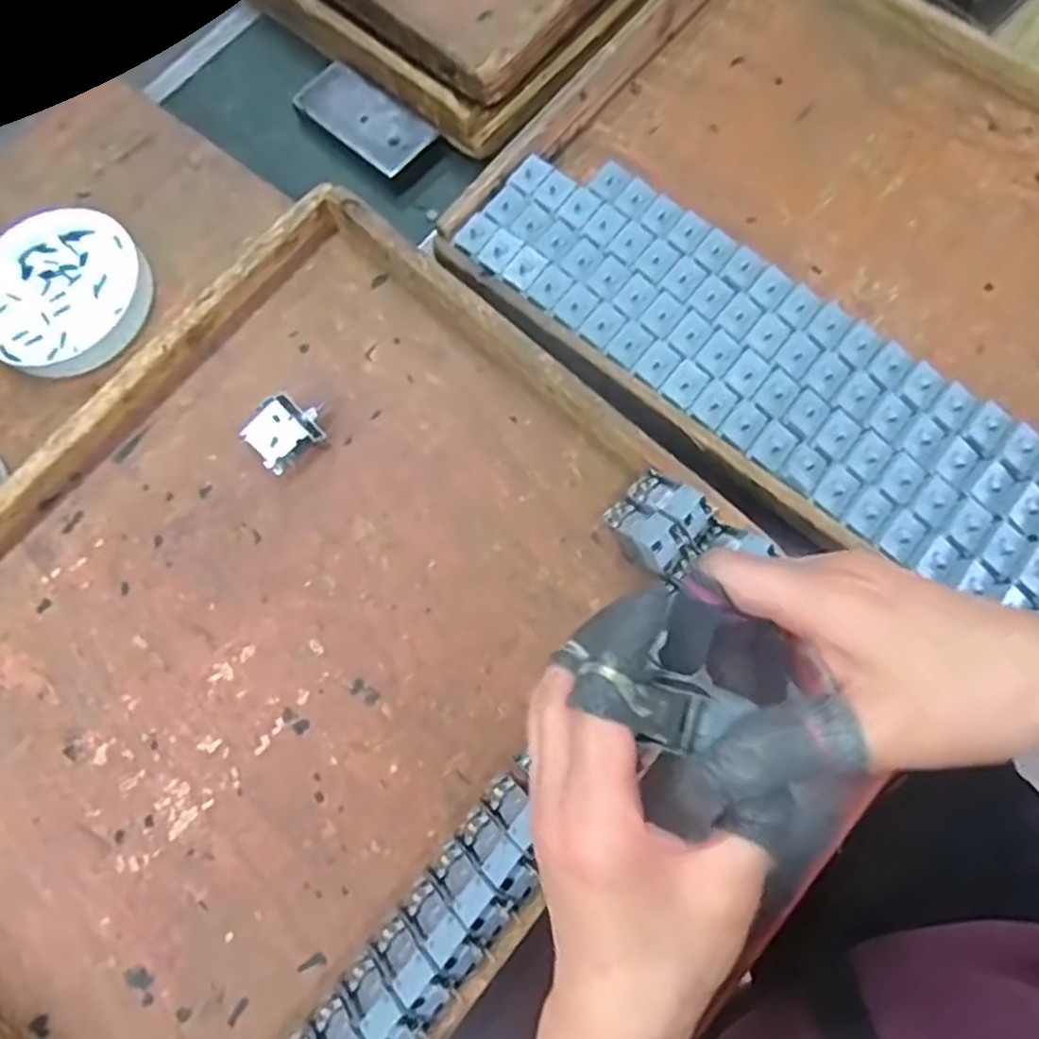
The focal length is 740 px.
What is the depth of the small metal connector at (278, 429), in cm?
47.5
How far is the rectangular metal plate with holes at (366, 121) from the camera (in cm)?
60.2
